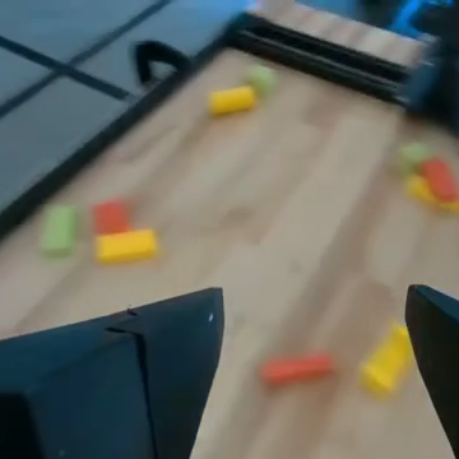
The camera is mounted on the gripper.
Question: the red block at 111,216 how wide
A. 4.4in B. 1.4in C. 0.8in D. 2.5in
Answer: B.

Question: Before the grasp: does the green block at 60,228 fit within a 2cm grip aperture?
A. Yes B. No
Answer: B.

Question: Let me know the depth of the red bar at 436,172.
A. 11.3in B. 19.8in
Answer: B.

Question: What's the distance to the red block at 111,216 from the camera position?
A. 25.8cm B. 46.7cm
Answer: B.

